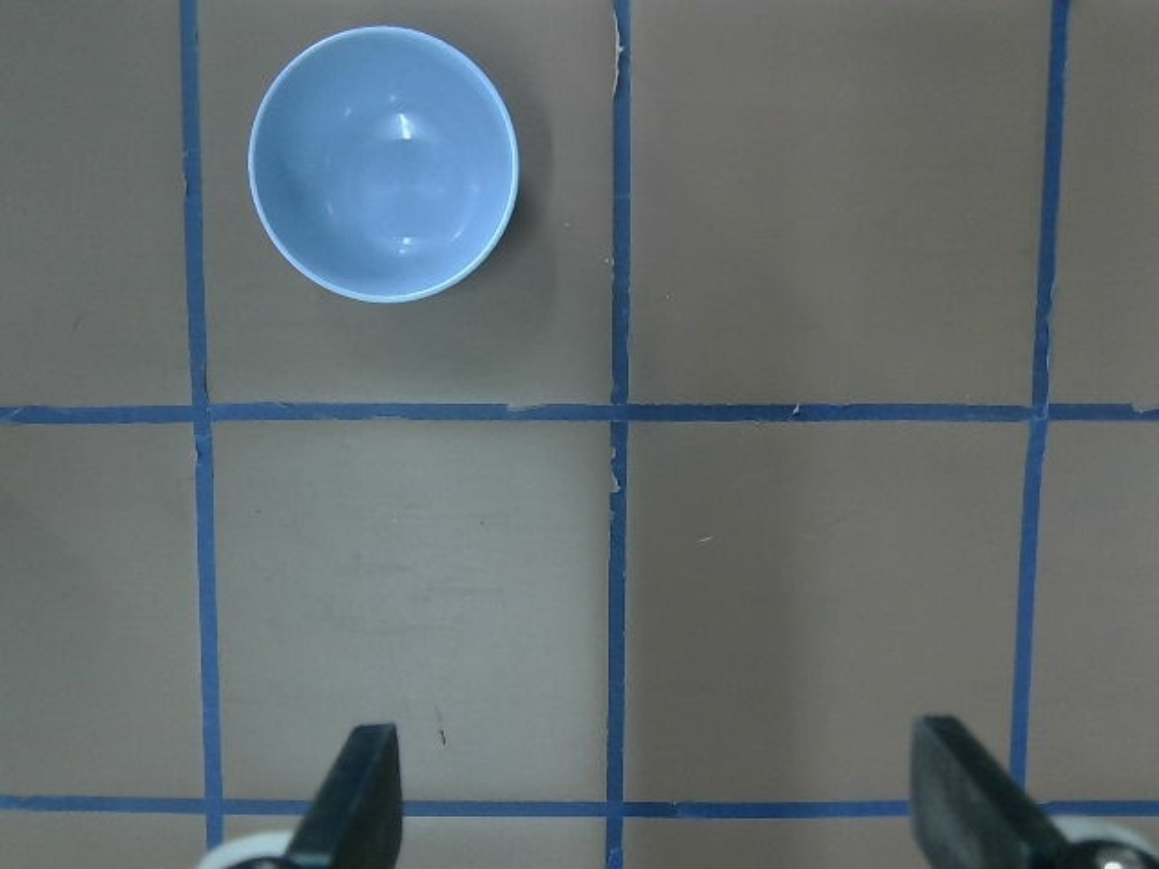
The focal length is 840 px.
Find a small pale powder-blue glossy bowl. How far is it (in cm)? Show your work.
Position in the image: (384, 152)
Edge pixels: (249, 164), (517, 164)
Size in the image = 517 − 249 = 268 px
Real size ≈ 13.4 cm
Distance from the camera = focal length × real size / size in the image = 840 × 13.4 / 268 = 42.0 cm
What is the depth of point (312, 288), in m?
0.480
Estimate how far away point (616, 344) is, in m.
0.482
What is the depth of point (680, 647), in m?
0.499
